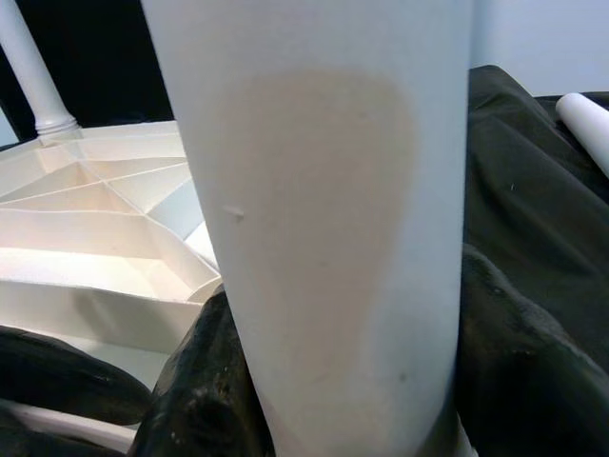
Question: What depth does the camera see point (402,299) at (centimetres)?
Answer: 5.4 centimetres

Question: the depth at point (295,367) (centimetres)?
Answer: 5.8 centimetres

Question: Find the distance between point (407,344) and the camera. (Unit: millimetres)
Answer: 56 millimetres

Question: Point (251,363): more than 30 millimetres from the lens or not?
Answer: yes

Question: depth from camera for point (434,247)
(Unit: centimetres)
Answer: 5.4 centimetres

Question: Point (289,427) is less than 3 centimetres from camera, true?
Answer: no

